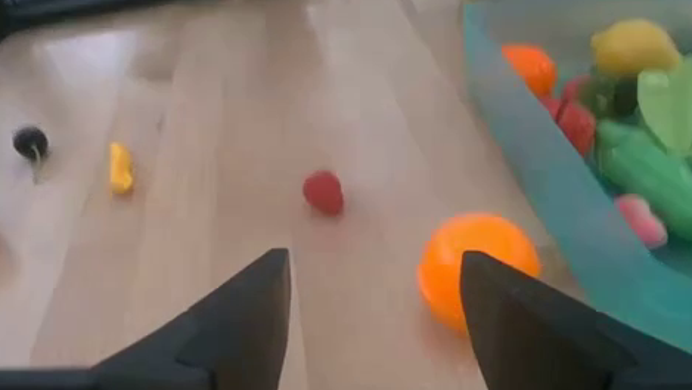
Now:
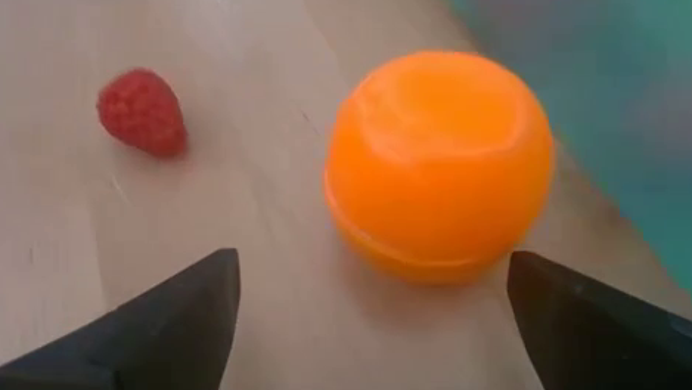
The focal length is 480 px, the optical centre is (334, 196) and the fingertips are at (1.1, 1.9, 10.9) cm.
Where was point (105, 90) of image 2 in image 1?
[310, 179]
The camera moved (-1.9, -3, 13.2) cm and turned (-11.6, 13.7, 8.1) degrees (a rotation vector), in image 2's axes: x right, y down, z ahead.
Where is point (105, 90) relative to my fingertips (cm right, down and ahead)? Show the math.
In image 1: (310, 179)
Lens distortion: small
With the camera's turn undone = (310, 179) rotated by (11.6, -13.7, -8.1) degrees = (179, 89)
Disparity in x = 179 − 105 = 74 px
Pixels from centre = 179 − 334 = -155 px
Depth = (focal length × move right − pixels from centre × move ahead) / disparity = (480 × (-1.9) − (-155) × 13.2) / 74 = (-912 − (-2046)) / 74 = 1134 / 74 = 15.3 cm
Right of the camera = (x − centre x) × depth / focal length = (105 − 334) × 15.3 / 480 = -7.3 cm
Down from the camera = (y − centre y) × depth / focal length = (90 − 196) × 15.3 / 480 = -3.4 cm
From the fingertips = (right, down, depth) − fingertips = (-7.3, -3.4, 15.3) − (1.1, 1.9, 10.9) = (-8.4, -5.3, 4.4) cm
Would closing now pinch that exact spot? no
